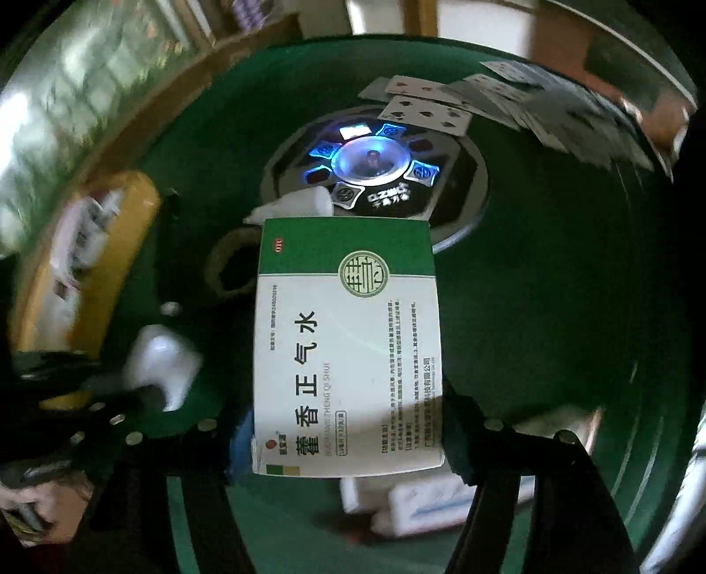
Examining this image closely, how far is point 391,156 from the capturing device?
0.709 ft

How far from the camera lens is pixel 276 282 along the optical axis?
0.098m

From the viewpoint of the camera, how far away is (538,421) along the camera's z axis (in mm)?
123

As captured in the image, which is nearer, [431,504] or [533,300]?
[431,504]

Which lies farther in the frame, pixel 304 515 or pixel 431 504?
pixel 304 515

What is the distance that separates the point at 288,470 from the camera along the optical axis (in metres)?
0.081

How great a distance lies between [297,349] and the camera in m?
0.092

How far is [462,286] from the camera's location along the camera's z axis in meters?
0.167

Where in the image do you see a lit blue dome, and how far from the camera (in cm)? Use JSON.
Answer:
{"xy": [373, 160], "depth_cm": 21.7}

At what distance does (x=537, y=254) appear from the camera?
0.164 meters

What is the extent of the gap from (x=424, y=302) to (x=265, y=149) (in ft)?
0.832

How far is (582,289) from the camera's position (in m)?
0.148

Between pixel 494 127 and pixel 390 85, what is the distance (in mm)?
143

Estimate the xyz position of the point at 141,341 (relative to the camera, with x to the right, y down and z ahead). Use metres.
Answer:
(-0.130, 0.026, 0.130)

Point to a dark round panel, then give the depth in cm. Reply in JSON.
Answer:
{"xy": [459, 193], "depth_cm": 19.2}

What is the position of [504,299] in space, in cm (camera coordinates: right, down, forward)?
(10.1, 0.0, 15.8)

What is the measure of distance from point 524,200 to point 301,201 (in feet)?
0.588

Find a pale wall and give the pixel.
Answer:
[464, 22]

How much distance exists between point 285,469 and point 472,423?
66mm

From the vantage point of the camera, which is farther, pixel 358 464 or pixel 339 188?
pixel 339 188
